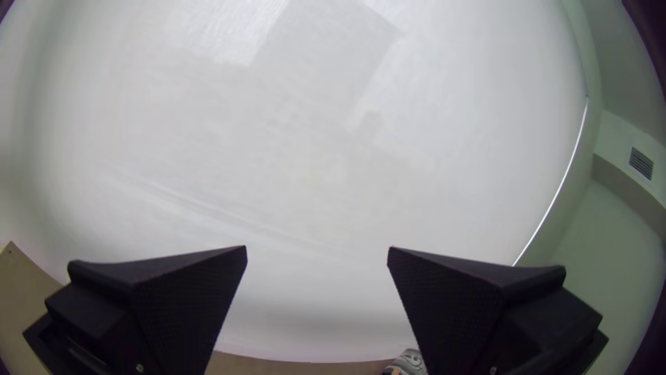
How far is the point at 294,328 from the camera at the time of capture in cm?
45.8

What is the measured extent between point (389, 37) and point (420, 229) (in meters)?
0.333

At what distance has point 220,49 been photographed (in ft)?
0.706

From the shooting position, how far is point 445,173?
374mm

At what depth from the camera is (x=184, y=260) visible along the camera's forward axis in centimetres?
6.7

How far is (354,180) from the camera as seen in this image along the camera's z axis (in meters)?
0.334

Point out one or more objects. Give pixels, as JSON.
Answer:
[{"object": "slatted vent", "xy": [642, 163]}]

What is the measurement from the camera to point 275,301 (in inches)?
16.00

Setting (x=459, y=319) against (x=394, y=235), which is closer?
(x=459, y=319)

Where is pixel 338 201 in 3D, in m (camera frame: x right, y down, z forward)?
(0.032, 0.013, 0.343)

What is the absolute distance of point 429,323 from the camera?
0.070 meters

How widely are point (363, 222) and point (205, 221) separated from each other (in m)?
0.240

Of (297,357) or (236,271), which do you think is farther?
(297,357)

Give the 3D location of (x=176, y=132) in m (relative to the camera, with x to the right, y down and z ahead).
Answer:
(-0.165, -0.070, 0.243)

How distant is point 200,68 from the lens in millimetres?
218

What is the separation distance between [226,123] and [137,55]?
5.84 inches

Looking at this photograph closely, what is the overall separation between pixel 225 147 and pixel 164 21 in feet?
0.585

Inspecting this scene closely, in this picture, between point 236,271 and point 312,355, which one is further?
point 312,355
